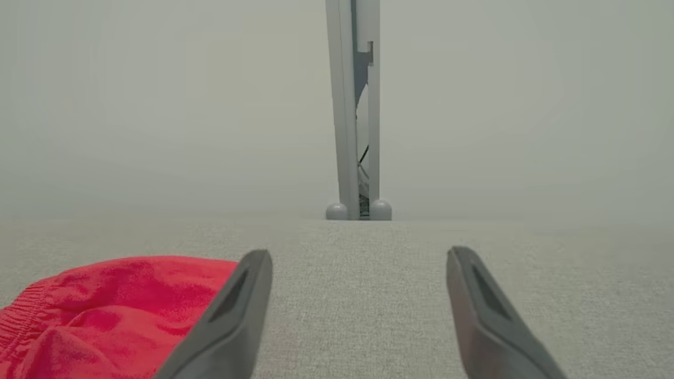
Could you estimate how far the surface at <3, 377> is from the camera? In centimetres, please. Estimated at 21.9 centimeters.
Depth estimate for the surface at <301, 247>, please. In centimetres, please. Maybe 41.6 centimeters.
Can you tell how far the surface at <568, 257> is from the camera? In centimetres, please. Around 38.3 centimeters.
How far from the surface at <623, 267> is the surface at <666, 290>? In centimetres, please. It's about 3.9 centimeters.
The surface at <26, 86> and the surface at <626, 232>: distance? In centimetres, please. It's about 87.7 centimeters.
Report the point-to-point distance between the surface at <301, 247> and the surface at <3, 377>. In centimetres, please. approx 24.4 centimeters
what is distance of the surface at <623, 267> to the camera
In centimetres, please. 36.7 centimeters or so.
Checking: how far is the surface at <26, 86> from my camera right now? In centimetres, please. Somewhere near 72.8 centimeters.
